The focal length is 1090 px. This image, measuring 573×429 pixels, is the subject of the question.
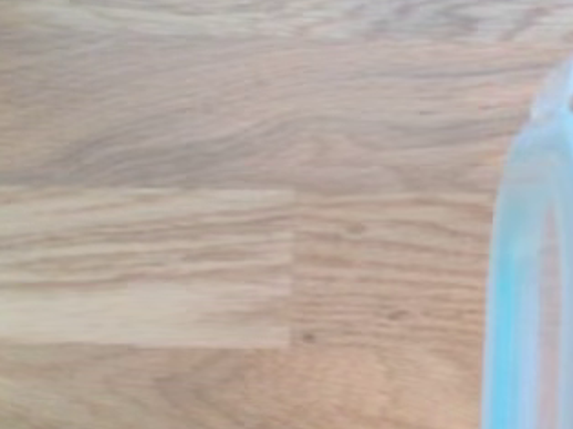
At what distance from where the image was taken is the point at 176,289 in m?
0.348

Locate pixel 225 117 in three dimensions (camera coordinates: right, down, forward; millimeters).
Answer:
(-20, -31, 350)

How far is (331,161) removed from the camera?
0.349 m

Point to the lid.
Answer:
(566, 358)

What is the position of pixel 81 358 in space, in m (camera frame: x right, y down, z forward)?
(-0.063, 0.044, 0.347)

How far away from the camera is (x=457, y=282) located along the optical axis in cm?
34.7

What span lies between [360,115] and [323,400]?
0.090m

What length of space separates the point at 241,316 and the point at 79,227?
0.189 ft

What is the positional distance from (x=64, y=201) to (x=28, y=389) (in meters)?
0.058

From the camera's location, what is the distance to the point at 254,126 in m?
0.350

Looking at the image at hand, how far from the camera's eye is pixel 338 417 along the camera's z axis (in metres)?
0.346

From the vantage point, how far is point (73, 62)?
351mm

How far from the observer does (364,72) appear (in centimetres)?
35.0

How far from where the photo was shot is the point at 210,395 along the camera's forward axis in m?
0.346
